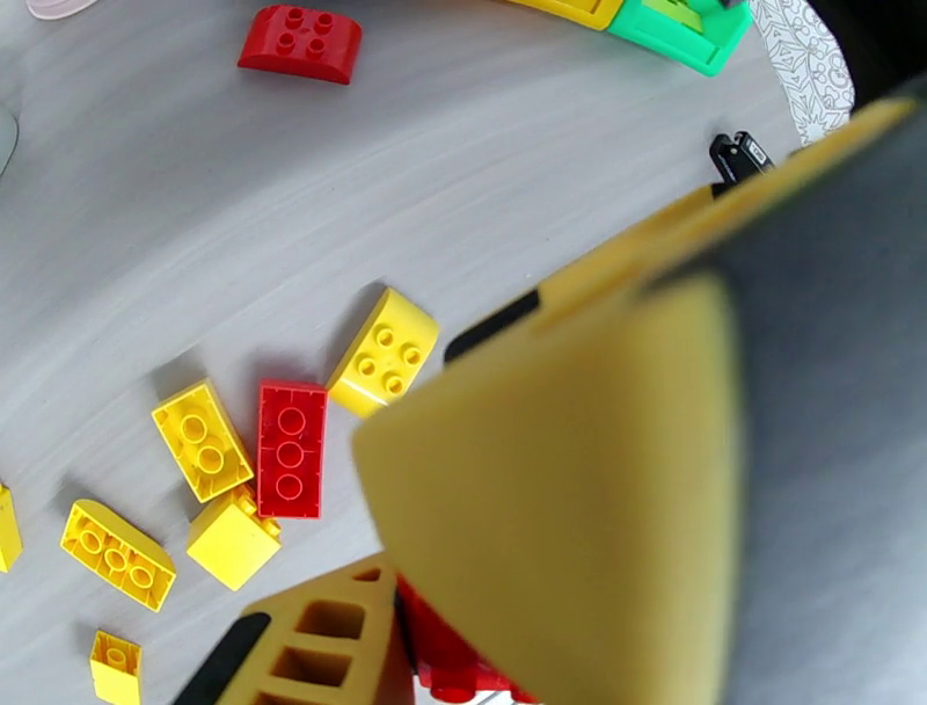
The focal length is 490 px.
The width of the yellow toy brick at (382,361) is 3.3cm.
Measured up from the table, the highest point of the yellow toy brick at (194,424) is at 2.4cm.
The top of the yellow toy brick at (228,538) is 3.1cm above the table.
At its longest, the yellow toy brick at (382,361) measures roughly 5.9cm.
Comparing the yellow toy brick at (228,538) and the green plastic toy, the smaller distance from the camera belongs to the yellow toy brick.
